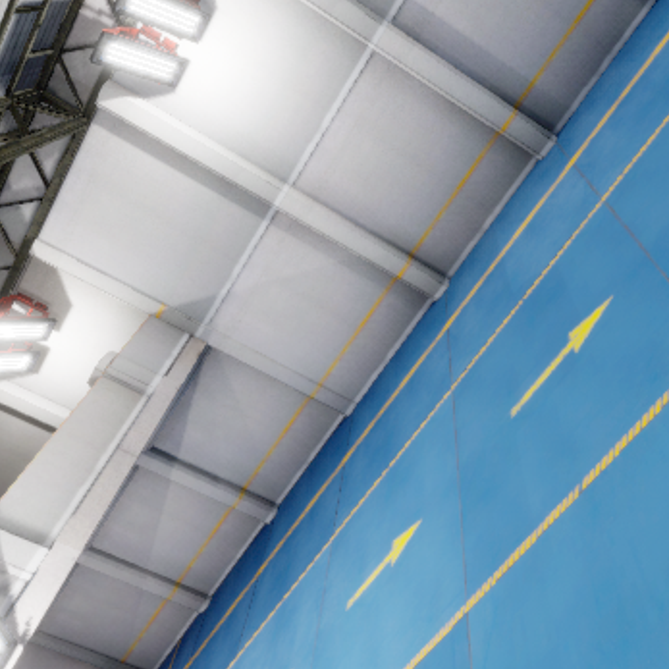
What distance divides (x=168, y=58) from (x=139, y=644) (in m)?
17.3

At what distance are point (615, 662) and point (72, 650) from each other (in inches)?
793

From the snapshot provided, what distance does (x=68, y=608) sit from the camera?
20.9 m

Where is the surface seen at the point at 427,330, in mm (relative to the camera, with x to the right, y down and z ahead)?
(2055, -145, 13298)

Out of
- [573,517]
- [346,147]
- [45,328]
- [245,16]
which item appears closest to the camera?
[573,517]

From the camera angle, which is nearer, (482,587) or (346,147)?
(482,587)

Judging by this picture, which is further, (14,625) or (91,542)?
(91,542)

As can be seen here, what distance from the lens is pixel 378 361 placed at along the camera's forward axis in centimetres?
1493

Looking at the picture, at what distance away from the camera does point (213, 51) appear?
11666mm

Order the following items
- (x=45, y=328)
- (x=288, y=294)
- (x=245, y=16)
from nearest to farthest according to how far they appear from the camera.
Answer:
(x=245, y=16)
(x=288, y=294)
(x=45, y=328)

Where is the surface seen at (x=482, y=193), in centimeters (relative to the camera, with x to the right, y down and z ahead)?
(315, -298, 1240)

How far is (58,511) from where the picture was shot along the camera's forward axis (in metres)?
10.9

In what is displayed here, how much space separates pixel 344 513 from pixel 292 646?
220 cm

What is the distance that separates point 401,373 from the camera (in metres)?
13.5

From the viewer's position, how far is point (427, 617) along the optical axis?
7.96m

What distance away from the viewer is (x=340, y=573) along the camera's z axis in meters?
11.3

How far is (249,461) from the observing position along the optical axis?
17.3 meters

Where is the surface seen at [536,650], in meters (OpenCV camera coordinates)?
(1.86, 2.76, 5.87)

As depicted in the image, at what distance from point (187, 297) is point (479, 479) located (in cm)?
865

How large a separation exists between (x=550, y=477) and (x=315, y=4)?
8992mm

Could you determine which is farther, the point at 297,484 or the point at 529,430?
the point at 297,484

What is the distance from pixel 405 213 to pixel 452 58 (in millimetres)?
3350

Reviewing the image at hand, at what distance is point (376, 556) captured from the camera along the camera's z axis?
33.5 feet
